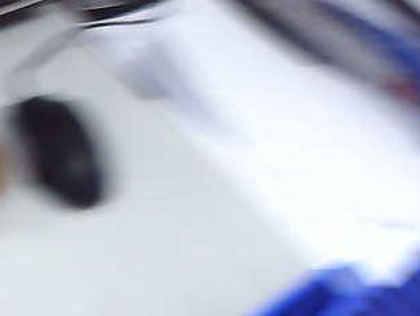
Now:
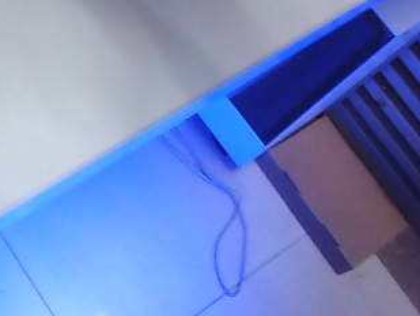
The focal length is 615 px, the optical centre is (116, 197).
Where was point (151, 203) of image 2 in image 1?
out of view
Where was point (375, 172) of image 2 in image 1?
out of view
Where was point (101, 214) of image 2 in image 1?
out of view
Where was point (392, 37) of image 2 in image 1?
[352, 296]
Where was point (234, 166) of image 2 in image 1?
out of view
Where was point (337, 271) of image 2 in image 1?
out of view
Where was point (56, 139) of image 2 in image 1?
out of view
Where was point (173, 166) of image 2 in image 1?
out of view
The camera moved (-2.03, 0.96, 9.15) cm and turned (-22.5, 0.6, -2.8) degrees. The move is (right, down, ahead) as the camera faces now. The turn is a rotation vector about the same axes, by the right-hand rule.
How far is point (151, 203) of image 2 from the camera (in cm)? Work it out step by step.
In image 1: out of view, so can't triangulate
Depth ≈ 112.5 cm
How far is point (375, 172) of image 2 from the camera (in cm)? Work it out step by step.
In image 1: out of view, so can't triangulate
Depth ≈ 124.1 cm
